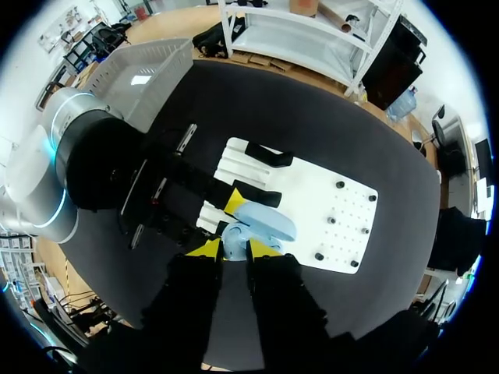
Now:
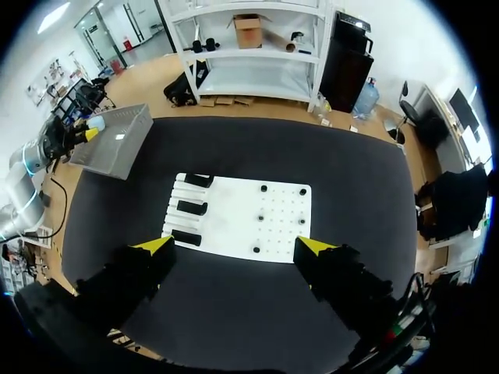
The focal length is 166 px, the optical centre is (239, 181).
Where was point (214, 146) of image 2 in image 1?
[283, 113]
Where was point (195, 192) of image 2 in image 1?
[255, 169]
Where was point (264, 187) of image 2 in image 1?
[342, 183]
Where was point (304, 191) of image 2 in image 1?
[374, 197]
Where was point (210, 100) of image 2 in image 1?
[244, 56]
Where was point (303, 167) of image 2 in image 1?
[374, 169]
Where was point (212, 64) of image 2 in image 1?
[251, 21]
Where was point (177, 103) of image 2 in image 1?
[206, 53]
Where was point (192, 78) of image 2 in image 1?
[229, 30]
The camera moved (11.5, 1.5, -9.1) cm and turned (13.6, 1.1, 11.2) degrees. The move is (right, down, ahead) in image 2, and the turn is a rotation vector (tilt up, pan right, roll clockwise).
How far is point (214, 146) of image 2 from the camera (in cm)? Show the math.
Same point in image 1: (283, 113)
Lens distortion: too large to triangulate
Estimated depth: about 39.0 cm
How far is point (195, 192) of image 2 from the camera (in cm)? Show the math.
Same point in image 1: (255, 169)
Lens distortion: small
Without the rotation = (255, 169) rotated by (-13.6, -1.1, -11.2) degrees = (253, 206)
Parallax in x = 253 - 195 = 58 px
Pixels from centre = 253 - 239 = 14 px
Depth = (focal length * move right - pixels from centre * move ahead) / parallax = (166 * 11.5 - 14 * (-9.1)) / 58 = (1909 - (-127.4)) / 58 = 2036.4 / 58 = 35.1 cm
